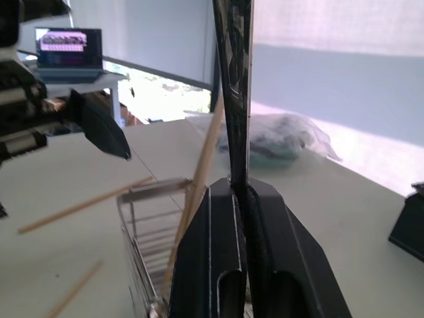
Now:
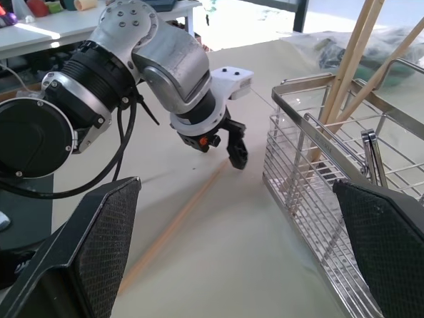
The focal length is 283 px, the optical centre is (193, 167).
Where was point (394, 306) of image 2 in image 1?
on the gripper
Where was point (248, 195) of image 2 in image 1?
[114, 311]
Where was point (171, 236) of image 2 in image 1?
out of view
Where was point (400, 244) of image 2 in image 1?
on the gripper
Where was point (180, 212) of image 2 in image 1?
out of view
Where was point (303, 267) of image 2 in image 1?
out of view
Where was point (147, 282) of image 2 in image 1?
out of view
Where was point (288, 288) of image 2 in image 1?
out of view
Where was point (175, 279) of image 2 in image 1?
out of view
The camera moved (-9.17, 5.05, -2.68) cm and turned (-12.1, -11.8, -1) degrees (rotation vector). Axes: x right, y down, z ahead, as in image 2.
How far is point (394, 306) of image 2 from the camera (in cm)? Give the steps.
Same point in image 1: it moves with the camera, so can't triangulate
Estimated depth ≈ 6.9 cm
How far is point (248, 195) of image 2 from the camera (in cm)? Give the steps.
Same point in image 1: (114, 311)
Lens distortion: small
Corrected for the turn = (114, 311) rotated by (12.1, 11.8, 1) degrees = (176, 238)
Disparity in x = 176 − 248 = -72 px
Pixels from centre = 176 − 193 = -17 px
Depth = (focal length × move right − pixels from centre × move ahead) ÷ disparity = (283 × (-9.17) − (-17) × (-2.68)) ÷ (-72) = (-2595.11 − 45.56) ÷ (-72) = -2640.67 ÷ (-72) = 36.7 cm
